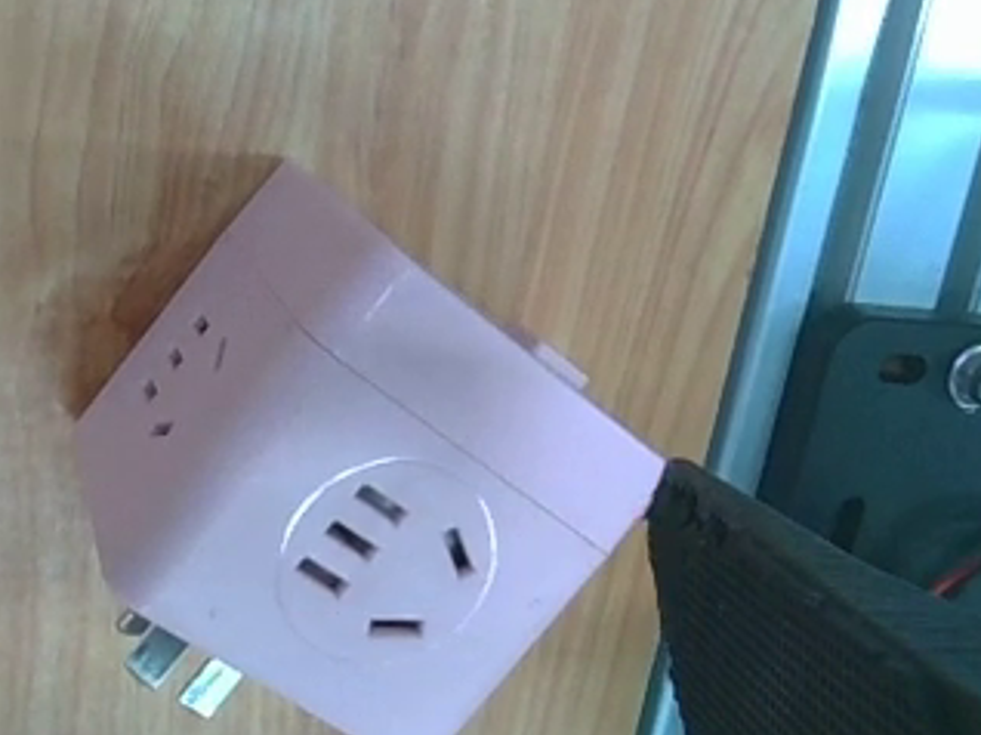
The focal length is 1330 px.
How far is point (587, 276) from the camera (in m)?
0.242
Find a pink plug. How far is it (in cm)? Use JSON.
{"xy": [371, 489], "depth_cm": 17.5}
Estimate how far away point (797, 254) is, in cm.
25.2
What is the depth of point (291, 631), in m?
0.179
